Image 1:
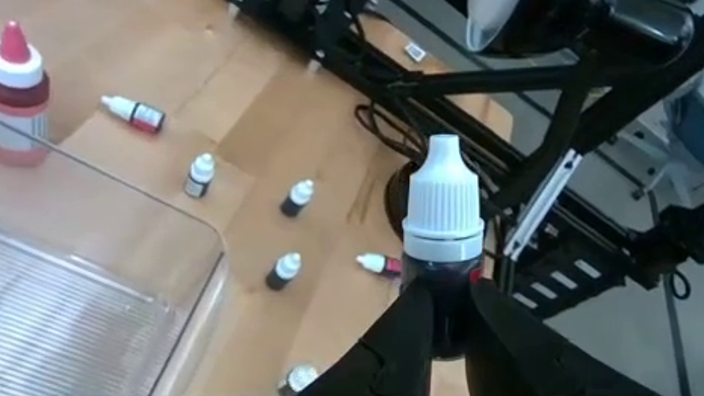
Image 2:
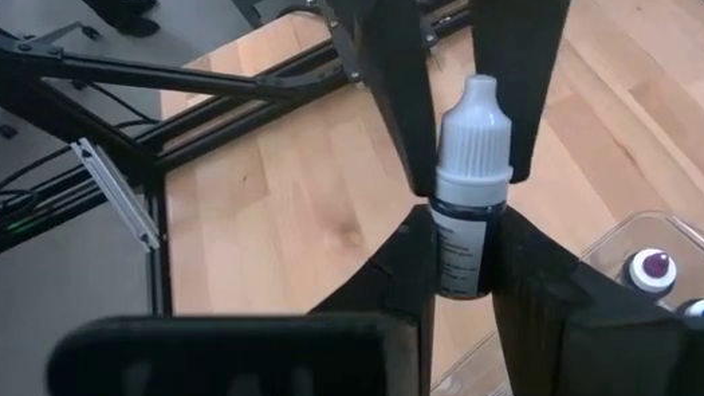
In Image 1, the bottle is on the left.
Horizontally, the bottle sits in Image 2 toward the right.
